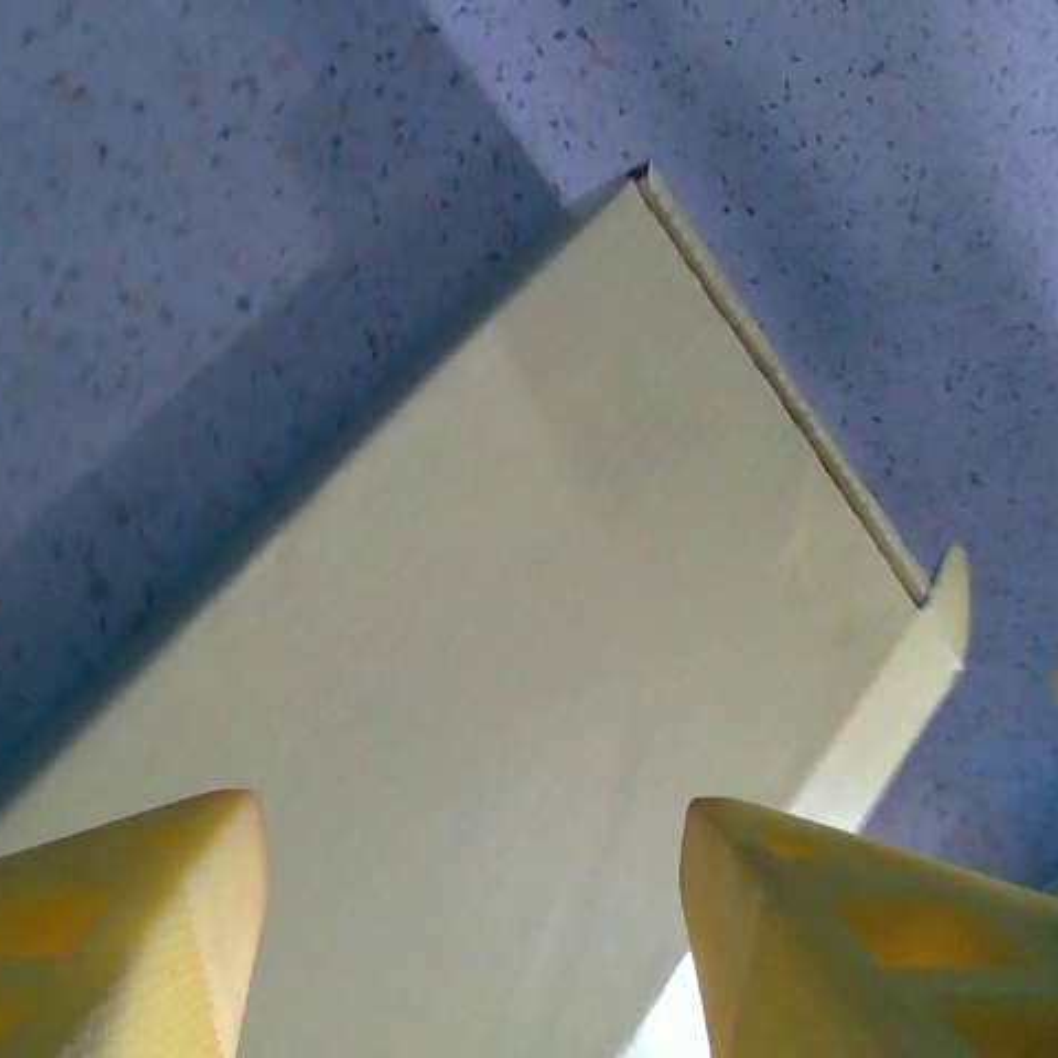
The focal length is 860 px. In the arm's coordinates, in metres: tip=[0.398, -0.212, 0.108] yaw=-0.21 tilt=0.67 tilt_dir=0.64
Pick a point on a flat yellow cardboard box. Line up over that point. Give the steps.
Flat yellow cardboard box: at (527, 662)
Where the gripper would land: (308, 728)
Offset right in the image ≈ 0.044 m
Offset up in the image ≈ 0.009 m
Image right, in the arm's axes = (cos(yaw), sin(yaw)) = (cos(-0.21), sin(-0.21)) = (0.978, -0.208)
Image up, in the arm's axes = (-sin(yaw), cos(yaw)) = (0.208, 0.978)
Move = offset right × image right + offset up × image up = 0.044 × (0.978, -0.208) + 0.009 × (0.208, 0.978) = (0.045, 0.000) m
Goal = tip + move = (0.398, -0.212) + (0.045, 0.000) = (0.443, -0.212) m
Distance to move = √(0.045² + 0.000²) = 0.045 m
Already lined up (within 0.02 m)? 0.045 ≥ 0.02, so no
